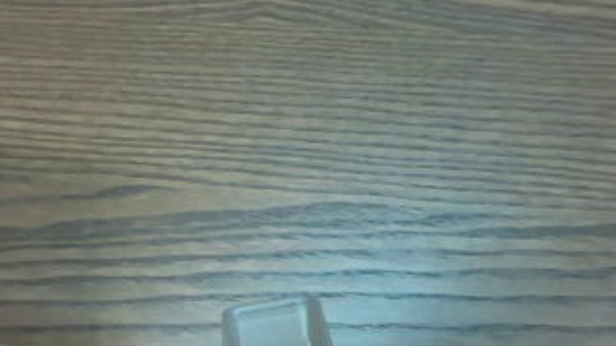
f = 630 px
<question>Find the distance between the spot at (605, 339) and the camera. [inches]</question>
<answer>9.0 in</answer>
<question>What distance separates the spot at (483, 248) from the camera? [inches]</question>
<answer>9.5 in</answer>
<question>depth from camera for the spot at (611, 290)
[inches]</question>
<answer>9.2 in</answer>
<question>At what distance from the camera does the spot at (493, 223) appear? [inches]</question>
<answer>9.7 in</answer>
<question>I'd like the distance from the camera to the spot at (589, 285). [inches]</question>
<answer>9.2 in</answer>
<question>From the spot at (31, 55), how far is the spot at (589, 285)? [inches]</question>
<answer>10.1 in</answer>
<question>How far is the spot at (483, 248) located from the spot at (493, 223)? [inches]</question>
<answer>0.4 in</answer>
